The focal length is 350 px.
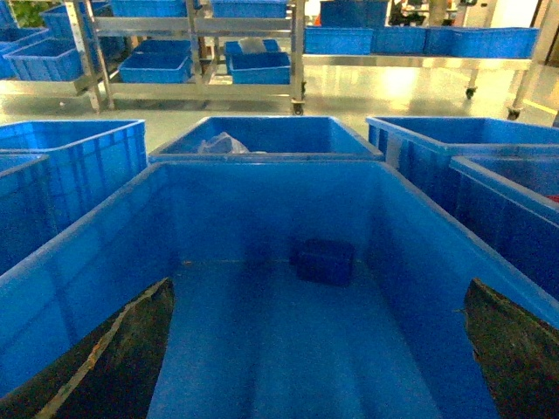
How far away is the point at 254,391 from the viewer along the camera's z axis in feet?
1.098

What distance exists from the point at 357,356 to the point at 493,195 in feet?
0.807

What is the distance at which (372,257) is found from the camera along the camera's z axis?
0.489m

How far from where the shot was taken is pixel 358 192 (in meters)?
0.496

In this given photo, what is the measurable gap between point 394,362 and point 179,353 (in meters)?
0.224

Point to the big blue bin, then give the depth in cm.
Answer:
[105, 253], 31.4 cm

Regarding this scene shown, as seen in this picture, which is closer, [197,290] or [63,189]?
[197,290]

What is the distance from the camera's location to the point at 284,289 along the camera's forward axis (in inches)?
18.46

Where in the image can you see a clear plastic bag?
(223,142)

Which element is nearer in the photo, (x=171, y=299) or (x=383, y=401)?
(x=171, y=299)

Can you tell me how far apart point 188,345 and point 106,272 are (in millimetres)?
125

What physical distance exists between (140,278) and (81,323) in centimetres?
11.8

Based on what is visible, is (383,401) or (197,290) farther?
(197,290)

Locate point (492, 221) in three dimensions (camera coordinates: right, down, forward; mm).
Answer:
(242, 4, 415)

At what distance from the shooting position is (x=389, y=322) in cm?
40.7

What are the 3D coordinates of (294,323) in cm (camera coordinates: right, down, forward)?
(0.9, 12.4, 41.4)

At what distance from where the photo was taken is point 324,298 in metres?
0.451

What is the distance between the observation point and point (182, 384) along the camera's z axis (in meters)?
0.338

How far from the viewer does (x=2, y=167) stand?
519mm
